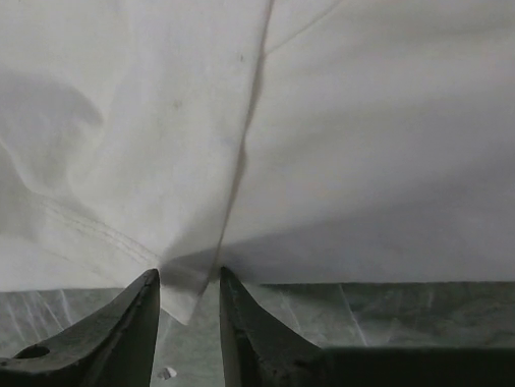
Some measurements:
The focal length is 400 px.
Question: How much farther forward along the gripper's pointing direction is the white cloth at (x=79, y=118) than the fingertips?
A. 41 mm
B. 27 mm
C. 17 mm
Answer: A

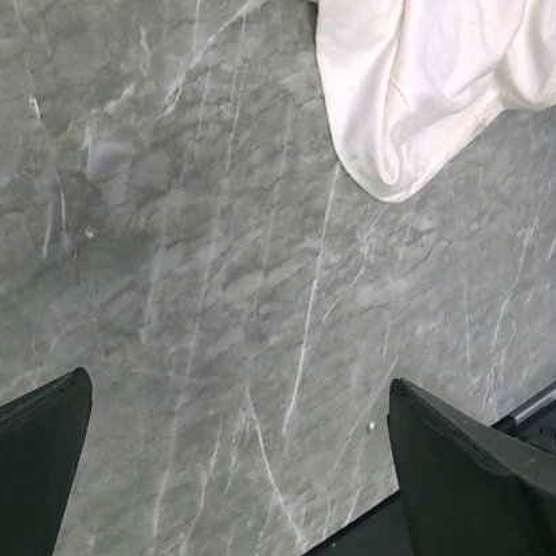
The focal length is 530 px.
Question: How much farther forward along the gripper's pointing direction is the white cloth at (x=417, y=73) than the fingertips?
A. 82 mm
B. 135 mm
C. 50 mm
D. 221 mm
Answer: D

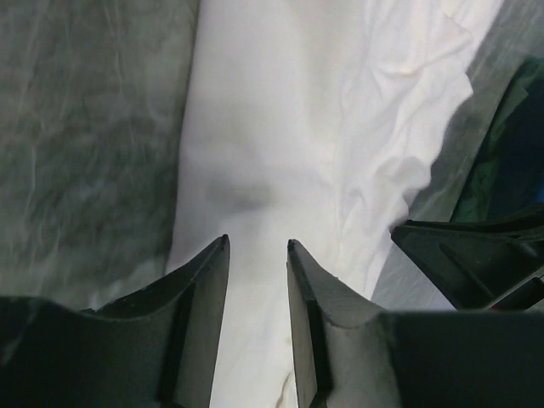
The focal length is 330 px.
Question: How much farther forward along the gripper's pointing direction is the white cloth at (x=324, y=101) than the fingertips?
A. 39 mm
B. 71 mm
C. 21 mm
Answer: B

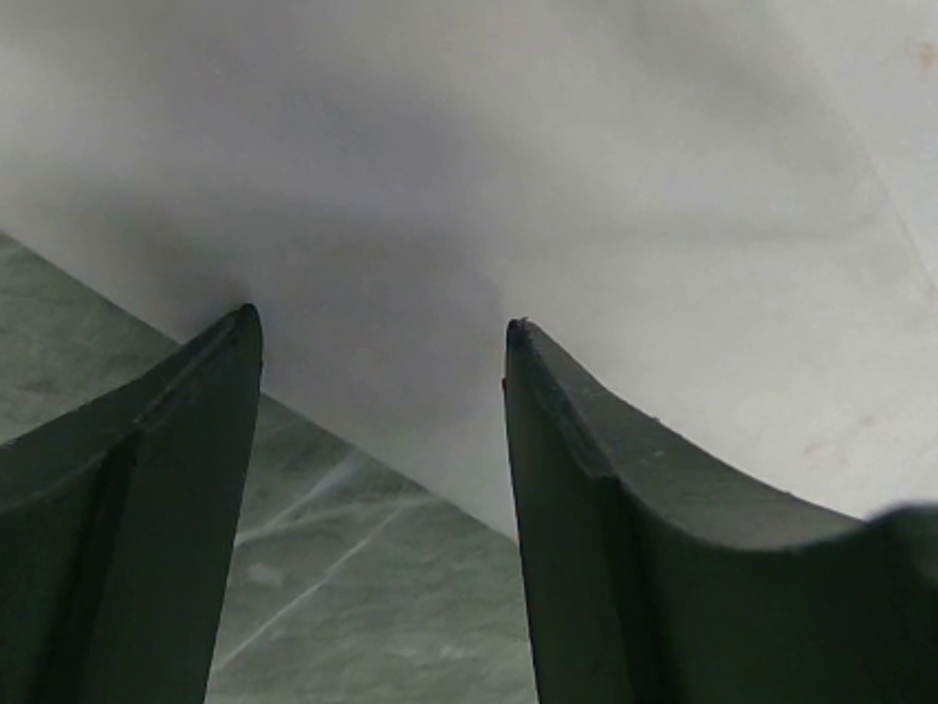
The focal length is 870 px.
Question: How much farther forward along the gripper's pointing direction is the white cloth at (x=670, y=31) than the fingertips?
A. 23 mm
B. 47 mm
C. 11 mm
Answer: B

